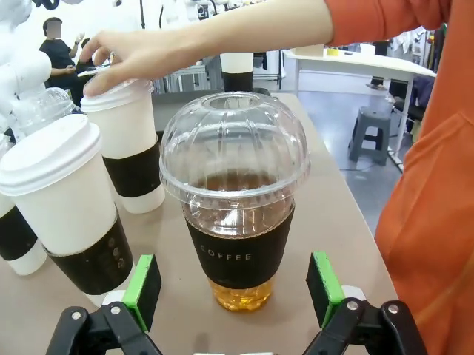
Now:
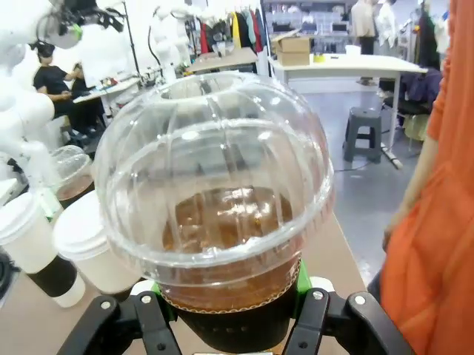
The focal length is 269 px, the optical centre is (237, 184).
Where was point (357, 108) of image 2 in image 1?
[367, 108]
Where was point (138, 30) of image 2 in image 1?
[150, 9]
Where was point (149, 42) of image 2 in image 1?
[161, 22]
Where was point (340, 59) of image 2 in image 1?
[353, 56]
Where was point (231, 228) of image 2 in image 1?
moved
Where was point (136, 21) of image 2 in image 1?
[149, 0]
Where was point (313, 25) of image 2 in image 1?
hidden
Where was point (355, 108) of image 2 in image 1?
[364, 107]
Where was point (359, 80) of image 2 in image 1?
[369, 84]
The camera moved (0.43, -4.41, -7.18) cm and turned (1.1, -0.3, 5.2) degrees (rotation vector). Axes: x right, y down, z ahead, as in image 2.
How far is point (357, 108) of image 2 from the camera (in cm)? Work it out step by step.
Same point in image 1: (367, 108)
Lens distortion: too large to triangulate
Estimated depth ≈ 214.5 cm
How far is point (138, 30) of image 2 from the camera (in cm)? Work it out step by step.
Same point in image 1: (150, 9)
Lens distortion: too large to triangulate
Estimated depth ≈ 216.0 cm
